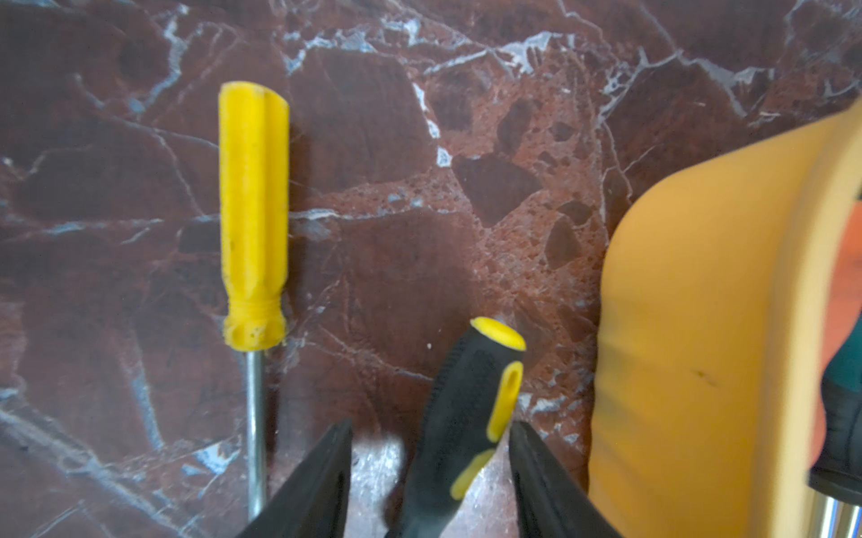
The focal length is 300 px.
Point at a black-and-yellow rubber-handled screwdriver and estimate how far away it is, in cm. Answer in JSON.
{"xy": [477, 383], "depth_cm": 8.7}
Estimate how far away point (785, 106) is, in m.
0.125
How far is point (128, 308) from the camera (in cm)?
9.3
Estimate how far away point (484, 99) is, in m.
0.106
